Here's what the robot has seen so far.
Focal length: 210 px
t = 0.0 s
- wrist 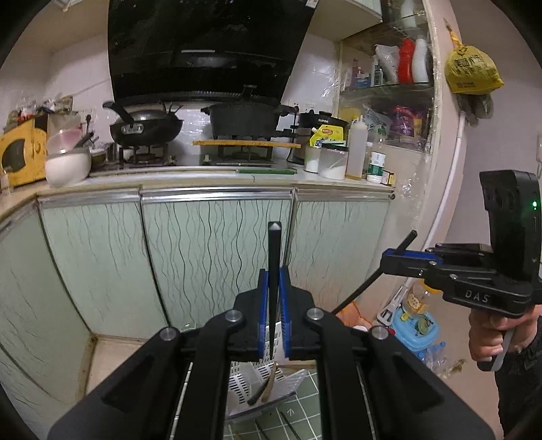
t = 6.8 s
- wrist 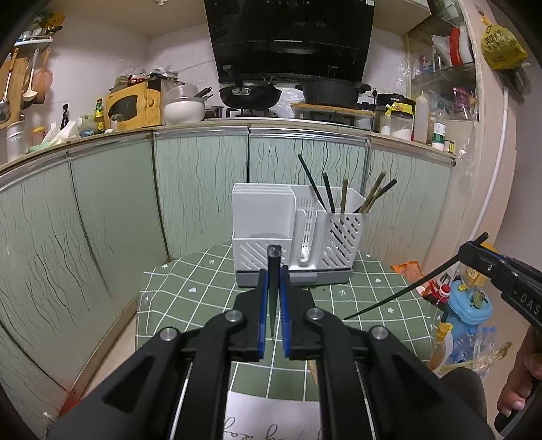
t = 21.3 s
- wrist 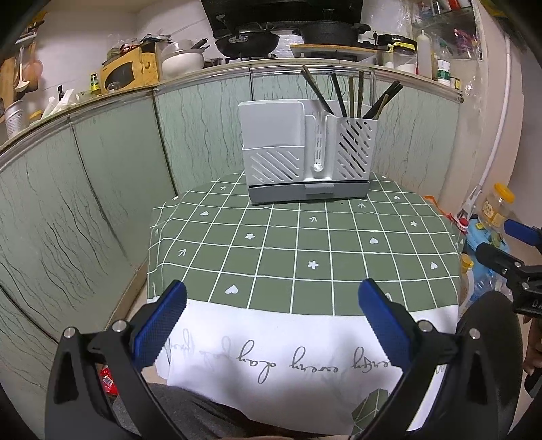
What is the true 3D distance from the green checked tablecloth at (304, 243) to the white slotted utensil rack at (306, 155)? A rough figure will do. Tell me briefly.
approx 153 millimetres
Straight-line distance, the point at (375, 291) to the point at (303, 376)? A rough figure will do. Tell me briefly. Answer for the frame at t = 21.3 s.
approx 130 millimetres
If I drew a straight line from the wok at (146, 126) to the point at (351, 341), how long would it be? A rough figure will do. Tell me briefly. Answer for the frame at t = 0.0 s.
774 millimetres or so.
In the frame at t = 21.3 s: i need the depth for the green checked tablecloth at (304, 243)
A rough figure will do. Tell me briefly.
Maybe 299 millimetres.
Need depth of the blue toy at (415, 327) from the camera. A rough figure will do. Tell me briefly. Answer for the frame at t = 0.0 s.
684 millimetres or so.
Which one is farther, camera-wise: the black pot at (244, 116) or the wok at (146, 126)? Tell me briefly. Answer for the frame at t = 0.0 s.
That's the black pot.
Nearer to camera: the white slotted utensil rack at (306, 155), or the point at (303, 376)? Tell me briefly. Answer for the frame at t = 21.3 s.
It looks like the point at (303, 376) is nearer.
